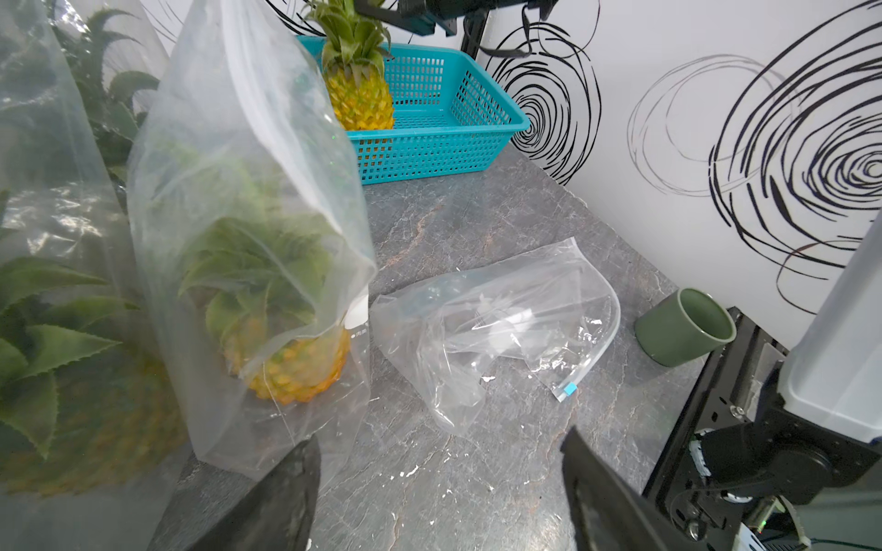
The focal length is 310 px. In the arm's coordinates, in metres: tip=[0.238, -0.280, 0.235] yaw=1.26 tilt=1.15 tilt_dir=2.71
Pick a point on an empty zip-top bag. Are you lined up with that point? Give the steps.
Empty zip-top bag: at (481, 330)
Spot straight below the gripper: (372, 505)
Gap right in the picture ≈ 0.118 m
Gap up in the picture ≈ 0.176 m
Picture right, in the arm's axes = (cos(yaw), sin(yaw)) = (cos(1.26), sin(1.26)) = (0.306, 0.952)
Picture up, in the arm's axes = (-sin(yaw), cos(yaw)) = (-0.952, 0.306)
Move = gap right × picture right + gap up × picture up = 0.118 × (0.306, 0.952) + 0.176 × (-0.952, 0.306) = (-0.131, 0.166) m
New position = tip + move = (0.238, -0.280) + (-0.131, 0.166) = (0.107, -0.114) m
Length of the move = √((-0.131)² + 0.166²) = 0.211 m
Lined up (within 0.02 m)? 0.211 ≥ 0.02, so no
